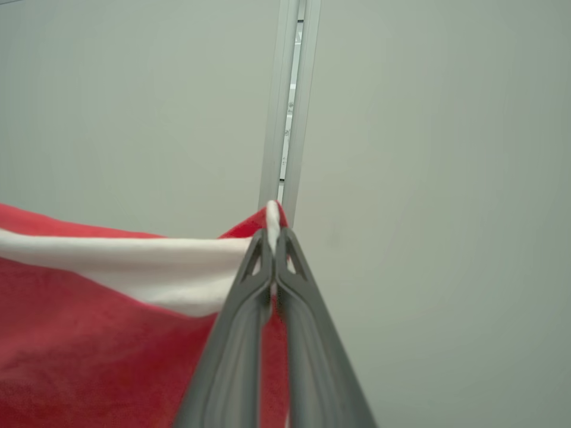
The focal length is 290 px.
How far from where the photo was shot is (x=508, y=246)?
0.409 meters

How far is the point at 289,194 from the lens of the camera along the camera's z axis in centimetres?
47.2

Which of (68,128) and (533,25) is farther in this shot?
(68,128)

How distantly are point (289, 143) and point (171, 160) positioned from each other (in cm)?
21.7

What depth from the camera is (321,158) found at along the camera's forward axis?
0.455m

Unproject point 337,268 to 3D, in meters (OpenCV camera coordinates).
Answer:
(0.081, 0.086, 0.470)

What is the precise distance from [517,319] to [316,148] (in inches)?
14.55

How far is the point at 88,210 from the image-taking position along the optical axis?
55.9cm

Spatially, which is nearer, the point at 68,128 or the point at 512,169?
the point at 512,169

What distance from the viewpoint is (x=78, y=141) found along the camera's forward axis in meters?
0.545

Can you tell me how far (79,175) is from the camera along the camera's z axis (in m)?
0.554

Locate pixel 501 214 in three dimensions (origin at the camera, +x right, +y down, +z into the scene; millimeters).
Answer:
(285, 0, 406)

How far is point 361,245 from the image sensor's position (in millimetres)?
458

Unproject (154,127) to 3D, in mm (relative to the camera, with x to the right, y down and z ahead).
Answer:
(-236, -156, 510)

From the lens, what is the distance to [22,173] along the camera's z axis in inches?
23.03

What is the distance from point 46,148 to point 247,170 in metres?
0.446

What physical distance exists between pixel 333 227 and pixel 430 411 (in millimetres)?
327

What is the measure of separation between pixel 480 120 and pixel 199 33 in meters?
0.445

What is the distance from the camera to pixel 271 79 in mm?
458

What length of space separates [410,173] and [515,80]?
0.565 feet
